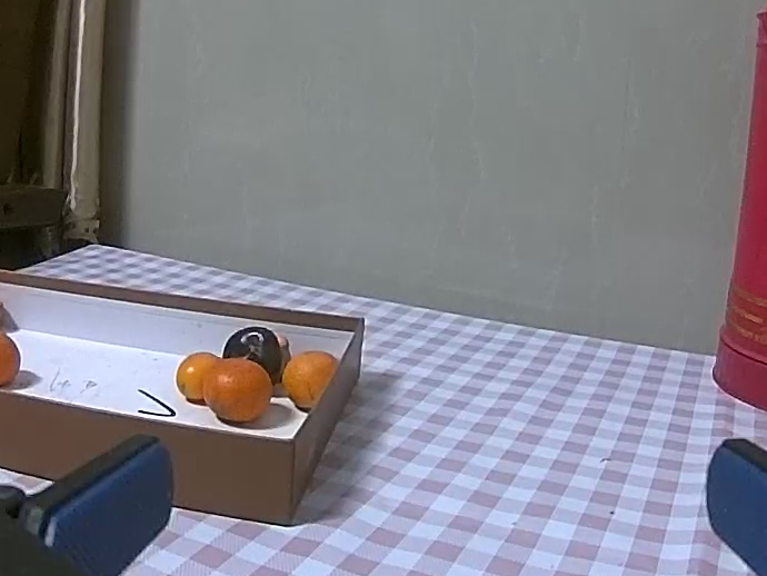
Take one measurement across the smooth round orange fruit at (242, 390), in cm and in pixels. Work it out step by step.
True span ≈ 4.2 cm
Edge pixels: (203, 390), (272, 390)
Span in pixels = 272 − 203 = 69 px
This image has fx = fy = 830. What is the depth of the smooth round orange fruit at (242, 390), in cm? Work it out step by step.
Distance = focal length × true span ÷ span in pixels = 830 × 4.2 ÷ 69 = 50.5 cm
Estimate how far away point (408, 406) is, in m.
0.55
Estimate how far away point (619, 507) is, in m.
0.42
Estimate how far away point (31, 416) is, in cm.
37.7
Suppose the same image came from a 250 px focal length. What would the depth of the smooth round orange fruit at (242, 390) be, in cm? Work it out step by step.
Distance = focal length × true span ÷ span in pixels = 250 × 4.2 ÷ 69 = 15.2 cm
